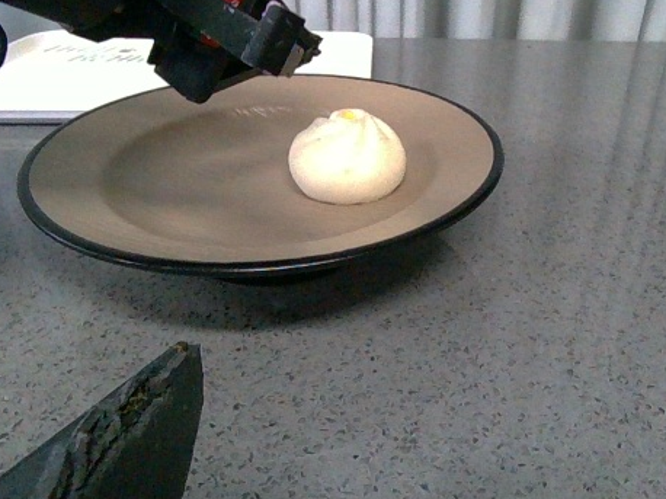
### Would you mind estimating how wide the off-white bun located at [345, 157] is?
5.7 centimeters

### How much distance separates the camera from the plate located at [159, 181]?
29.4 centimeters

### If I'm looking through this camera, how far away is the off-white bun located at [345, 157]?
26.7 centimeters

